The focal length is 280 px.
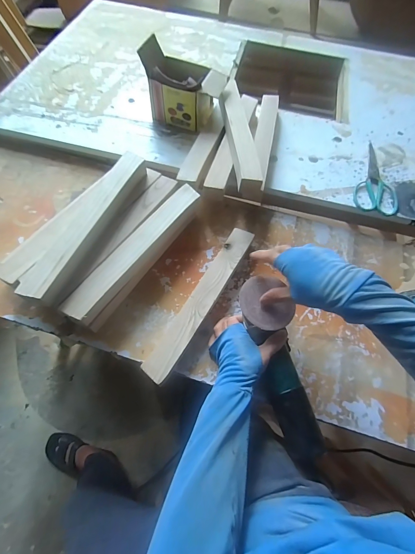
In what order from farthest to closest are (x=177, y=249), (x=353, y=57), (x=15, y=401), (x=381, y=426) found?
(x=15, y=401), (x=353, y=57), (x=177, y=249), (x=381, y=426)

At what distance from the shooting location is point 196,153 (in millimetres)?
653

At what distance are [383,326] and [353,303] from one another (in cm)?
4.3

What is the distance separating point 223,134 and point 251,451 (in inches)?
26.55

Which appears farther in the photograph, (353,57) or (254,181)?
(353,57)

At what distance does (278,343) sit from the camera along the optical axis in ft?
1.569

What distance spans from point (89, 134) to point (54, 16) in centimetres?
179.2

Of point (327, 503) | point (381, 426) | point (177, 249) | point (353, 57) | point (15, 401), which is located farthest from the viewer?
point (15, 401)

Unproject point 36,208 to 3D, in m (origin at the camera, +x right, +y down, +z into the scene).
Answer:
(-0.404, -0.161, 0.669)

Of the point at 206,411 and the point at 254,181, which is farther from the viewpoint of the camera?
the point at 254,181

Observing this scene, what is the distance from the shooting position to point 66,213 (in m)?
0.561

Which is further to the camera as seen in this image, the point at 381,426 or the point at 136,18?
the point at 136,18

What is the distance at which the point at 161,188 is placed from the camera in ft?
2.004

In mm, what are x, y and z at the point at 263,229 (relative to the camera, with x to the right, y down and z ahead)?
(134, -115, 675)

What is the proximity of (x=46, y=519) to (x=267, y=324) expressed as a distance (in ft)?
3.689

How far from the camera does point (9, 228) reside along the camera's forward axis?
2.078 feet

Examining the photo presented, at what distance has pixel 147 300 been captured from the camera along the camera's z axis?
577 mm

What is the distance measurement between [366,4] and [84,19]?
1.555m

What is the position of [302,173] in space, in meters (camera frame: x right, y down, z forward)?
(0.237, -0.259, 0.708)

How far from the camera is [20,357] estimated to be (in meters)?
1.219

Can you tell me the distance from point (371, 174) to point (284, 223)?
26.2 cm

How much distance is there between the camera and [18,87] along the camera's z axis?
798 mm

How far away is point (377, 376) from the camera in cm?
53.1
